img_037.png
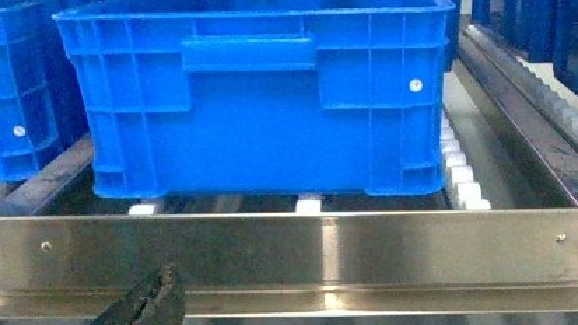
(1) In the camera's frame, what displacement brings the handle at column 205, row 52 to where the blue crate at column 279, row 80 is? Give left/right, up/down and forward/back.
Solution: Right 5.4 cm, then down 1.9 cm, then forward 2.1 cm
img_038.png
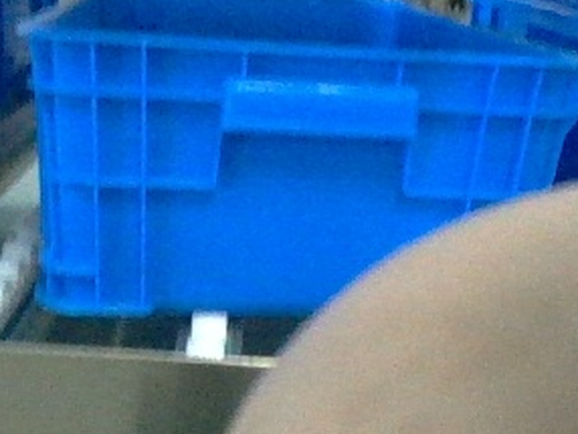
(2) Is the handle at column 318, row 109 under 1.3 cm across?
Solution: No
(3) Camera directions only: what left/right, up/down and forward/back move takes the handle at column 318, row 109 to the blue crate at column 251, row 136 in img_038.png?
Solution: Left 3.6 cm, then down 1.0 cm, then forward 1.8 cm
